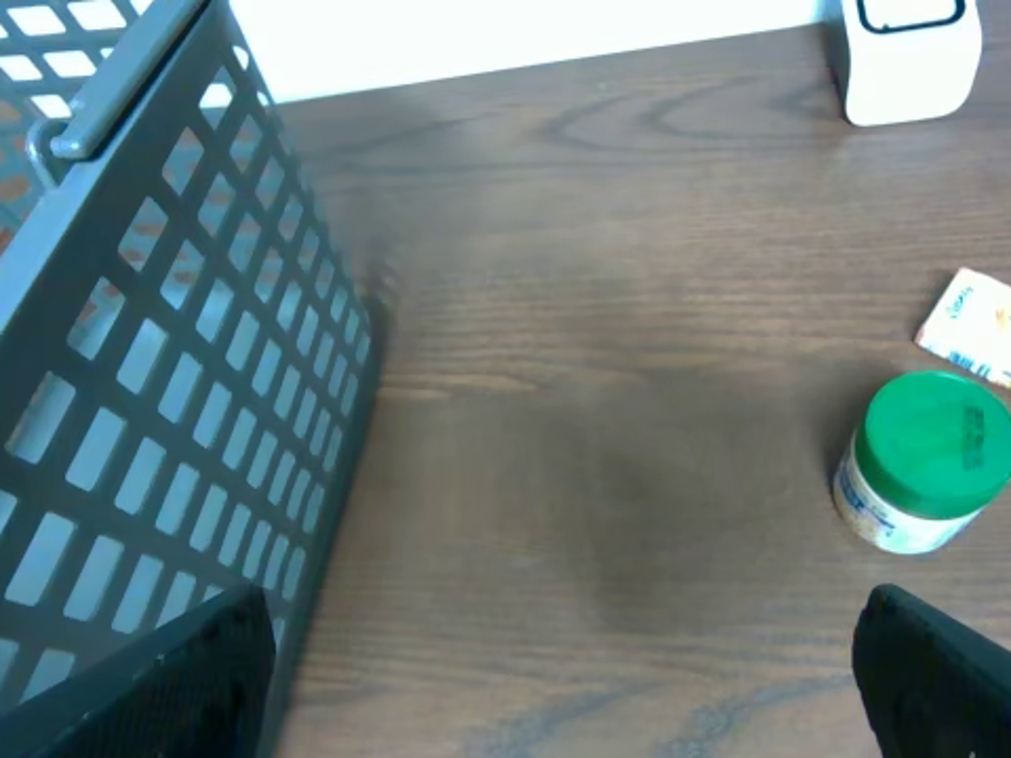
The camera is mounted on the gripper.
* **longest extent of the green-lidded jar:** 9.6 cm
